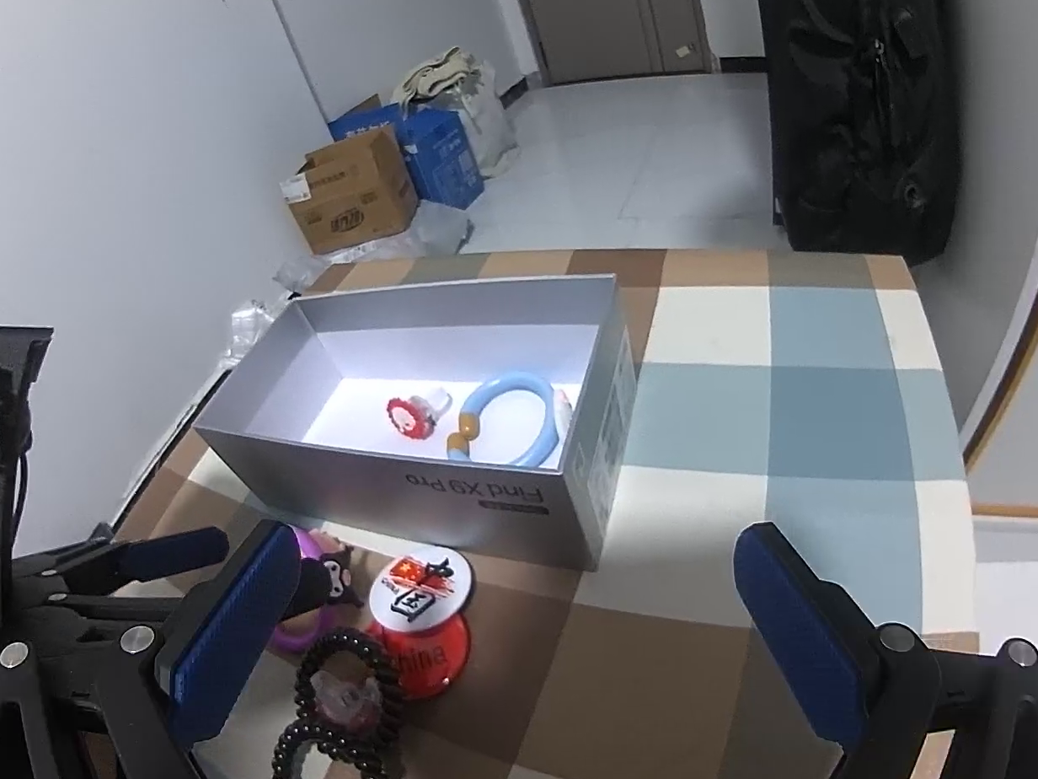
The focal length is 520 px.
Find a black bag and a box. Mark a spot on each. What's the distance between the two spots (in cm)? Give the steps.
Black bag: at (858, 65), depth ~ 27.4 cm
Box: at (296, 419), depth ~ 27.0 cm
Difference across the image ~ 45.4 cm
Depth difference = 27.4 - 27.0 = 0.4 cm
Total distance = sqrt(difference across the image**2 + depth difference**2) = sqrt(45.4**2 + 0.4**2) = 45.4 cm
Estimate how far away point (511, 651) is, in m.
0.163
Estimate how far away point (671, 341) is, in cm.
25.3
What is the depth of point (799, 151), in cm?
38.6
